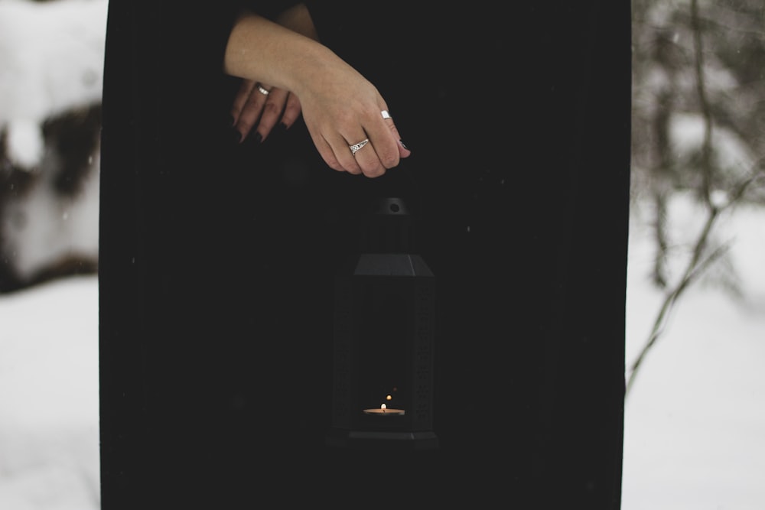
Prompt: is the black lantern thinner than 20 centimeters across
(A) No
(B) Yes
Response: (B) Yes

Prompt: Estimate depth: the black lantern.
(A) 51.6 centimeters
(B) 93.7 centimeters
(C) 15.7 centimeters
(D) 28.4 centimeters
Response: (B) 93.7 centimeters

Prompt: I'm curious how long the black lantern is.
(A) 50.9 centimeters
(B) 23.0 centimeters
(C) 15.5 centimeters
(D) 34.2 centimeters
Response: (B) 23.0 centimeters

